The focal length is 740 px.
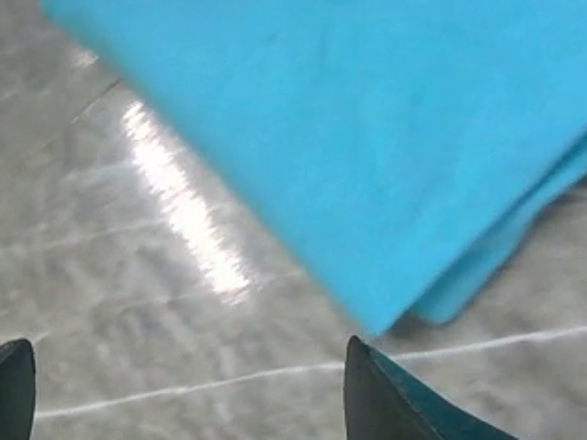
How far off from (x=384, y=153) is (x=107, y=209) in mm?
131

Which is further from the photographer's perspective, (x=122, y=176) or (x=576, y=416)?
(x=122, y=176)

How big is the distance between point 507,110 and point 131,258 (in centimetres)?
16.8

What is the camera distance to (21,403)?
0.431 feet

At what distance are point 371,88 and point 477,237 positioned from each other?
69mm

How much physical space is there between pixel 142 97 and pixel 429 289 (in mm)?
145

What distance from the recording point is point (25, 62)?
1.147 feet

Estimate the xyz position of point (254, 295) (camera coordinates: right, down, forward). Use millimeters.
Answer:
(-17, 32, 310)

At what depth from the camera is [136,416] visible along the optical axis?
32.1 cm

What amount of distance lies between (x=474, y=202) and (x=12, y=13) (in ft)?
0.783

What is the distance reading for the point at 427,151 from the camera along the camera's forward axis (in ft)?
0.910

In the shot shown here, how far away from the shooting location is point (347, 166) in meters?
0.284

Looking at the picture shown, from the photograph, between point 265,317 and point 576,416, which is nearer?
point 576,416

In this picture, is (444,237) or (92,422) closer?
(444,237)

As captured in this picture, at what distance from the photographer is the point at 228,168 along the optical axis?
299mm

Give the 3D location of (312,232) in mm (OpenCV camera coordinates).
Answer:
(7, 5, 286)

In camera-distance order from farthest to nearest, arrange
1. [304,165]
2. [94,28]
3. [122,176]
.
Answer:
[122,176] > [94,28] > [304,165]

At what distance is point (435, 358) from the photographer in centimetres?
28.9

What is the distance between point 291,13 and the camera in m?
0.296

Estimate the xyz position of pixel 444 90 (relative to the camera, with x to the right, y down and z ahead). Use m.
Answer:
(0.055, -0.047, 0.281)

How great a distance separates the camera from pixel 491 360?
0.284 m

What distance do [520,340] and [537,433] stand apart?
0.035 meters

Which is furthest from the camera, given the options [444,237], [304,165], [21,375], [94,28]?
[94,28]
